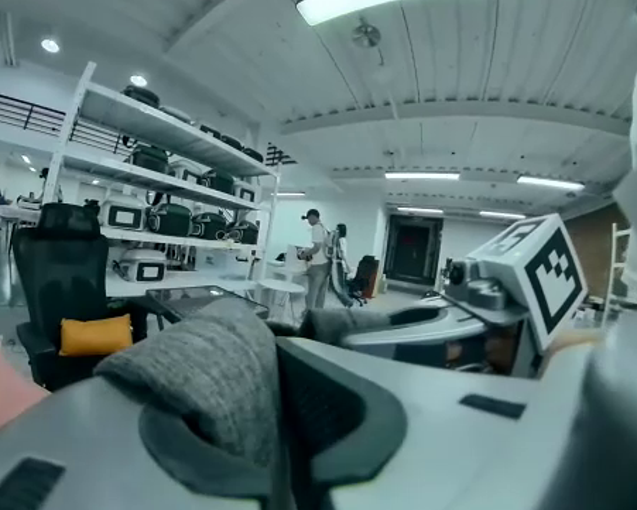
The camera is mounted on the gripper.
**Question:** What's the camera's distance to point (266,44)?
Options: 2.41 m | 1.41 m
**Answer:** 1.41 m

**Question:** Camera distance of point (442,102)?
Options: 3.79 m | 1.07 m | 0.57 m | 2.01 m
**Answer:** 2.01 m

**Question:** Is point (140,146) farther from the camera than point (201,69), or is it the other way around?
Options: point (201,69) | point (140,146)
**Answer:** point (201,69)

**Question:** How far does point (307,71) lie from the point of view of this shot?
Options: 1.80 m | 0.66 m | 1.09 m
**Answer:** 1.80 m

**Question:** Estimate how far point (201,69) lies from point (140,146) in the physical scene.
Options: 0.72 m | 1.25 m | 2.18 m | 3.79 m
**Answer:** 1.25 m

